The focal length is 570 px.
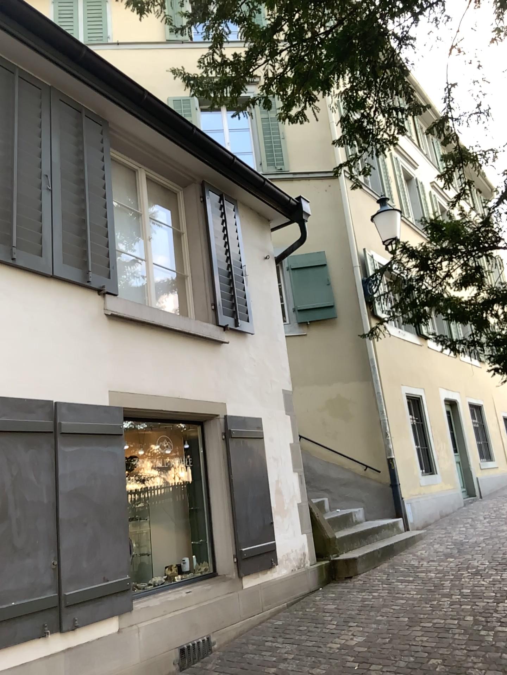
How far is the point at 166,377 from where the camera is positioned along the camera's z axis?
16.3 ft

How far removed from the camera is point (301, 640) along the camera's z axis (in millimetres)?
4480

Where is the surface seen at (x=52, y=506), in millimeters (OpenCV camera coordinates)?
(-1287, 1091, 3619)

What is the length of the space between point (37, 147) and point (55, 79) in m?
0.64

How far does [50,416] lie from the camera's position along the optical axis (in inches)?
147

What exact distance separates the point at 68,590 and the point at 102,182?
3.15m

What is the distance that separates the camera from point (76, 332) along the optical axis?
13.8 ft

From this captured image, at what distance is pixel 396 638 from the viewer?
4.30m

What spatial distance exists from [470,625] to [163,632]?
2.36 meters

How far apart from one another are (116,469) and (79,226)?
6.20 feet

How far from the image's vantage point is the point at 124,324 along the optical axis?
4633 millimetres

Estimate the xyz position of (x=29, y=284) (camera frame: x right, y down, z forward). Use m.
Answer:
(-1.56, -0.35, 3.93)

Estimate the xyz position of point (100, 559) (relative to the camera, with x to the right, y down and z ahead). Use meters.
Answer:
(-1.04, 1.51, 3.82)

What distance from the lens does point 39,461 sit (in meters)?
3.61

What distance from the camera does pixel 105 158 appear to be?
4895 mm

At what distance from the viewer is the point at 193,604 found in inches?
178
